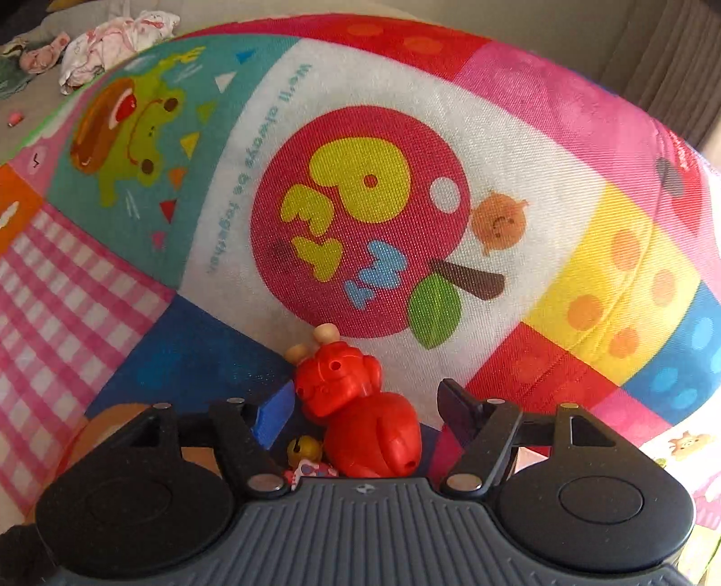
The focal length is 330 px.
### Tell me the distance between the point at (x=552, y=245) and the point at (x=93, y=177). (in centimetres) Reply in plain English.
It comes to 32.2cm.

### Estimate depth: the point at (x=93, y=177). (in centimetres) Reply in plain English.
Roughly 18.7cm from the viewpoint.

### Less than 9.4cm from the camera: is that where the point at (x=408, y=217) is? (Y/N)
N

### Which one is less deep in the scene, the point at (x=168, y=183) or the point at (x=552, y=245)? Reply in plain English.
The point at (x=552, y=245) sits closer.

### Range to the point at (x=270, y=210) (centimetres)? Reply in plain English.
17.9cm, roughly.

